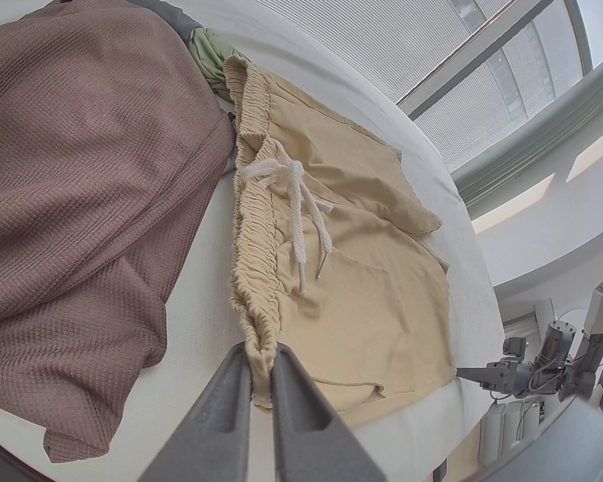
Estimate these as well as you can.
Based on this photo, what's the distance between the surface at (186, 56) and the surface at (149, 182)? 15.9 cm.
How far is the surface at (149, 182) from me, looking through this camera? 11.7 cm.
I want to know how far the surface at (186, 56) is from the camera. 16.5 cm.
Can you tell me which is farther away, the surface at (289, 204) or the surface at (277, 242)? The surface at (289, 204).
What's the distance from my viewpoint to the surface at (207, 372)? 12.7 cm.
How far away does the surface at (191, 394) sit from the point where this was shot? 11.5 cm.
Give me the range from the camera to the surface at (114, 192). 9.9 cm.
